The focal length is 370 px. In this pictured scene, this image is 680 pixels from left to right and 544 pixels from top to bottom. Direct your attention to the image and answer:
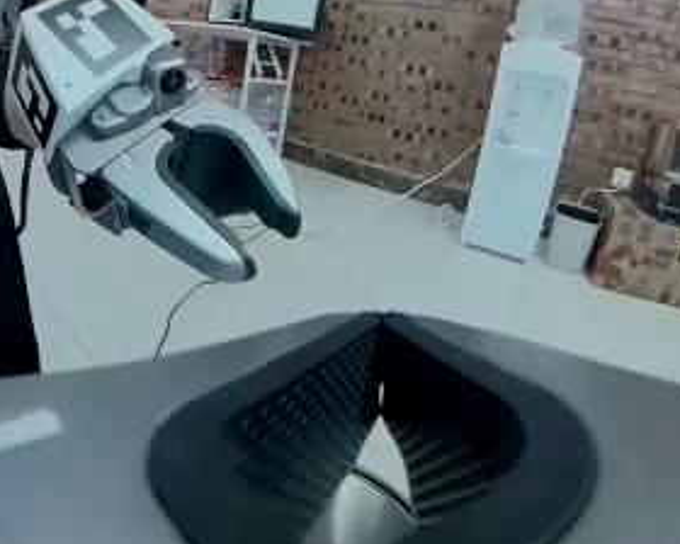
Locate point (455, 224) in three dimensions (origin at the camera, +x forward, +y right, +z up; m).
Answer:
(1.643, 0.527, 0.200)

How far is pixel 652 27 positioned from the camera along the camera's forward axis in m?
0.980

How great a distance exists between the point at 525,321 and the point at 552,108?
28.89 inches

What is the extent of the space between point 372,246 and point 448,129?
0.765 m

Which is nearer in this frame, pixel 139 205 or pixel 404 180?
pixel 139 205

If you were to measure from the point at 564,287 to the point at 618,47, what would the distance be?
1062 mm

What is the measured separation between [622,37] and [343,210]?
148.4 cm

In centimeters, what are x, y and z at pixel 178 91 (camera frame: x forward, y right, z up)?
(20.2, -10.5, 10.6)

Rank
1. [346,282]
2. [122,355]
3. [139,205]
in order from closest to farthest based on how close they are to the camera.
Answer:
[139,205], [122,355], [346,282]

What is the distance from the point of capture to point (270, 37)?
158.6 centimetres

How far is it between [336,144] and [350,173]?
0.625 feet

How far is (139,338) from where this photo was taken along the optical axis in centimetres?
82.3

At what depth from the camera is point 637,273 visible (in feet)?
3.764

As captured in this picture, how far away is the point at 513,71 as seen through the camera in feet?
3.509

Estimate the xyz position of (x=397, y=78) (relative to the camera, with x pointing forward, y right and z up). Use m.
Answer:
(1.667, 0.284, 0.968)

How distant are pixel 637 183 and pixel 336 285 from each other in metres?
1.370

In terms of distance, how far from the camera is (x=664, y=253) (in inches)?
42.13

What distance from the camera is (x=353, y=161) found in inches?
78.18

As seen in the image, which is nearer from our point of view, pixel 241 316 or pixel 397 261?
pixel 241 316

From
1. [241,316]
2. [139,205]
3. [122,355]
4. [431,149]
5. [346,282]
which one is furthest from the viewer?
[431,149]

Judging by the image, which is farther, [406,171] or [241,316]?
[406,171]

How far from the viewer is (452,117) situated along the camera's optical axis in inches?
63.42

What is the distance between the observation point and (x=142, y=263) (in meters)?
1.060
